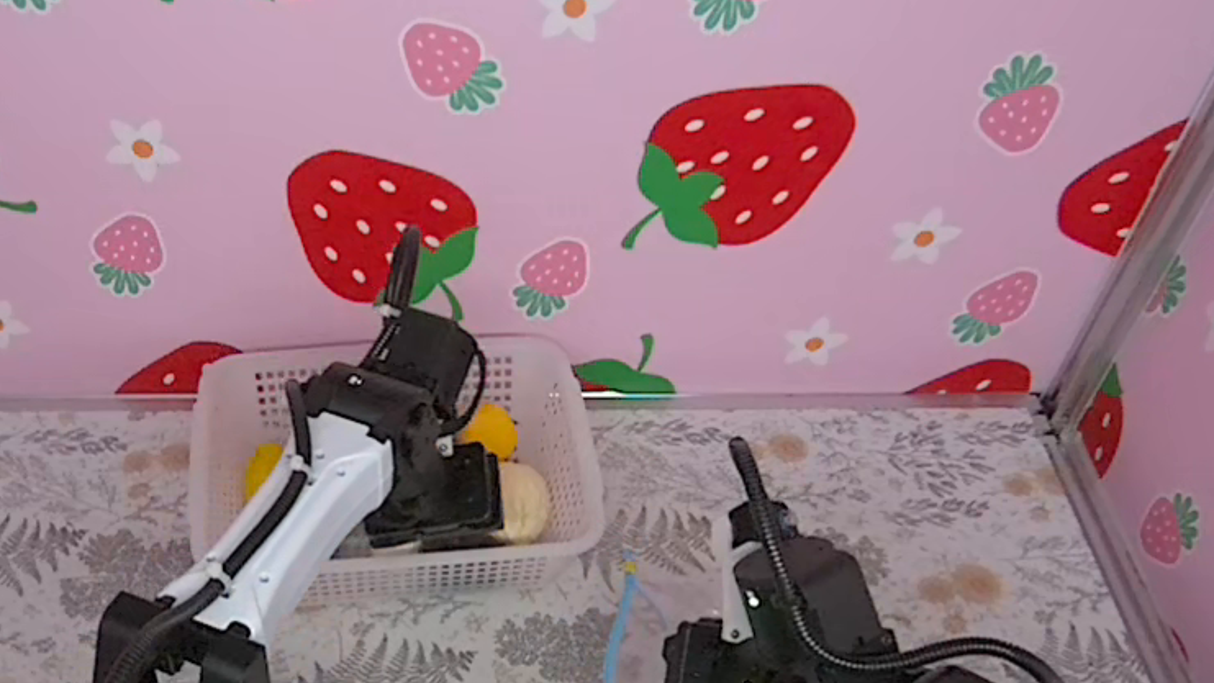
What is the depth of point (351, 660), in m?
1.05
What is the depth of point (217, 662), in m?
0.63
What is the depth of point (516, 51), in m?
1.00
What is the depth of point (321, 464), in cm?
72.8
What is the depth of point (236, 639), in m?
0.63
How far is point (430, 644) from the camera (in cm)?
105.7
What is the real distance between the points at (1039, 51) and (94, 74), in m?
0.79
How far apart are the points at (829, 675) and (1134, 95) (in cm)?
70.2
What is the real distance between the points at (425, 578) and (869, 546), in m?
0.43
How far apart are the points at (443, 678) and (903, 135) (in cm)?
62.9
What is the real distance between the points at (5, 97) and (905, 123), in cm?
77.7
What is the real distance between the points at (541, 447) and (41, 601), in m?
0.49
